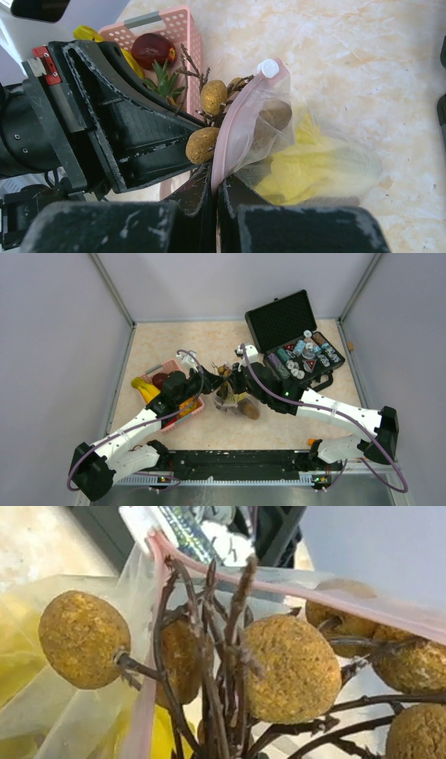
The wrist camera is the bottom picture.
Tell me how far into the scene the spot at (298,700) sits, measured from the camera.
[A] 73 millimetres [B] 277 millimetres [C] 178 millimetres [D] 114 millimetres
D
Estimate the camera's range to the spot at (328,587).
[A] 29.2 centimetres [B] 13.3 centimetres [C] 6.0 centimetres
B
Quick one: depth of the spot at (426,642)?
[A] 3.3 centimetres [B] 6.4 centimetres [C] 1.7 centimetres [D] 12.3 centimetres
D
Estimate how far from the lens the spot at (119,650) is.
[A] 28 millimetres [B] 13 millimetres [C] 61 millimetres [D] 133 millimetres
D
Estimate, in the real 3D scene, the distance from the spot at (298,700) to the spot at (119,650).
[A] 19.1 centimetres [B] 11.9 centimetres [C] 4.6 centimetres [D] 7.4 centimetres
C
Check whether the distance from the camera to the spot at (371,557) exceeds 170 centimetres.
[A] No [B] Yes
A
